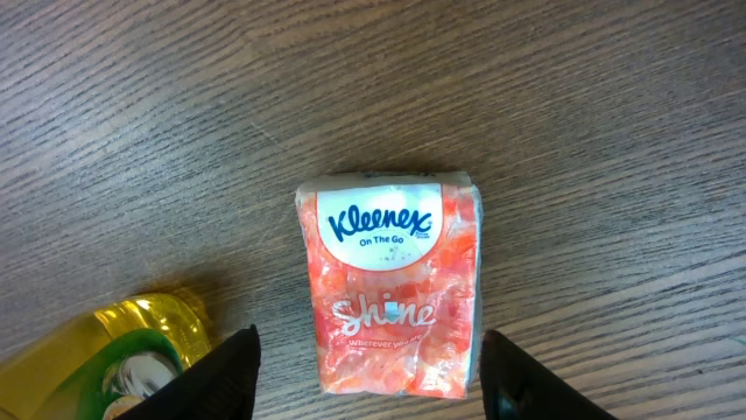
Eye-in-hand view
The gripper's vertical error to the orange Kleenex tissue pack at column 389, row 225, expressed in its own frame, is 0.8 in up.
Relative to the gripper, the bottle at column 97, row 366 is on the left.
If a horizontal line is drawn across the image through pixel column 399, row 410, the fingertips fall above it.
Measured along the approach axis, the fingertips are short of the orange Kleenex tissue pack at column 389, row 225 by 1.0 in.
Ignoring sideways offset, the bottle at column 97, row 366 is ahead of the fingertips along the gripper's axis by 0.5 in.
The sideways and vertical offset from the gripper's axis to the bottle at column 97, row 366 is 3.3 in left and 0.9 in down.
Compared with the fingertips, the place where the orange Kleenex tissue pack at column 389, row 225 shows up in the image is higher.
